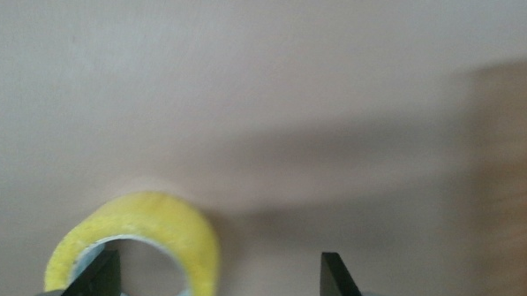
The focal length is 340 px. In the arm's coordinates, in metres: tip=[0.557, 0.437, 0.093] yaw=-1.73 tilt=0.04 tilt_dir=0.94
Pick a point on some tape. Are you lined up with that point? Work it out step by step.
Tape: pixel (153, 227)
Going straight down, the gripper lands at: (235, 201)
Gap right in the image ≈ -0.043 m
Gap up in the image ≈ 0.004 m
Image right, in the arm's axes = (cos(yaw), sin(yaw)) = (cos(-1.73), sin(-1.73)) = (-0.159, -0.987)
Image up, in the arm's axes = (-sin(yaw), cos(yaw)) = (0.987, -0.159)
Move = gap right × image right + gap up × image up = -0.043 × (-0.159, -0.987) + 0.004 × (0.987, -0.159) = (0.011, 0.042) m
Target = tip + move = (0.557, 0.437) + (0.011, 0.042) = (0.568, 0.479) m
Distance to move = √(0.011² + 0.042²) = 0.043 m
Lined up (within 0.02 m)? 0.043 ≥ 0.02, so no
